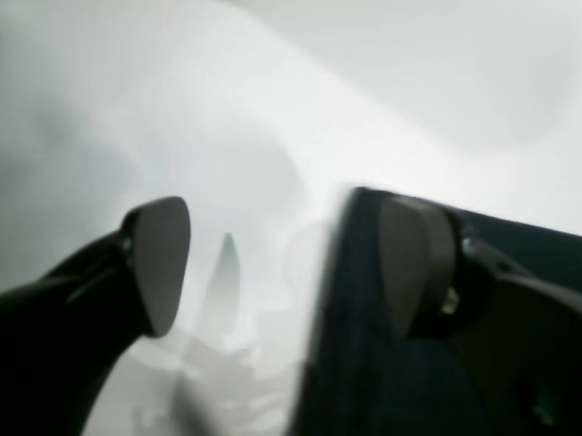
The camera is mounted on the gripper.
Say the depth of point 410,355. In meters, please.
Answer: 0.168
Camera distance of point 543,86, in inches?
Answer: 6.7
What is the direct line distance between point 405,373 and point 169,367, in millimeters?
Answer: 120
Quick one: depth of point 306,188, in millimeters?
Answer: 168
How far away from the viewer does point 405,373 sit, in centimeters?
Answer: 16.8
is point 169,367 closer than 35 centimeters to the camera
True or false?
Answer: True.
